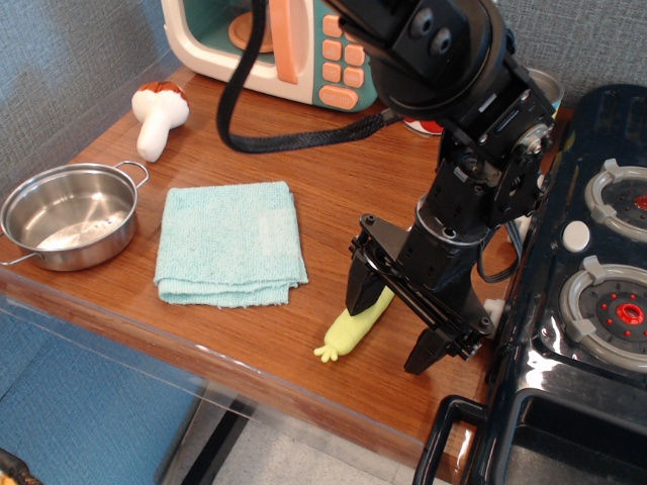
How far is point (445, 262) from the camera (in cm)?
32.6
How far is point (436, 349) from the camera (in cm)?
35.3
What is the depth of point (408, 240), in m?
0.341
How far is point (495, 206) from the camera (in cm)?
29.0
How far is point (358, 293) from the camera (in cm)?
39.0
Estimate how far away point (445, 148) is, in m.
0.309
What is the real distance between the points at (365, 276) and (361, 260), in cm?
1.1
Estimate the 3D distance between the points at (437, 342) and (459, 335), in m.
0.013
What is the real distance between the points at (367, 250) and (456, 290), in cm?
6.0
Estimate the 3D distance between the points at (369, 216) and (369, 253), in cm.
2.2
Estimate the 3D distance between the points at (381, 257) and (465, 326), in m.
0.067
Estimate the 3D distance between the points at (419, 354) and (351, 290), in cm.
6.0
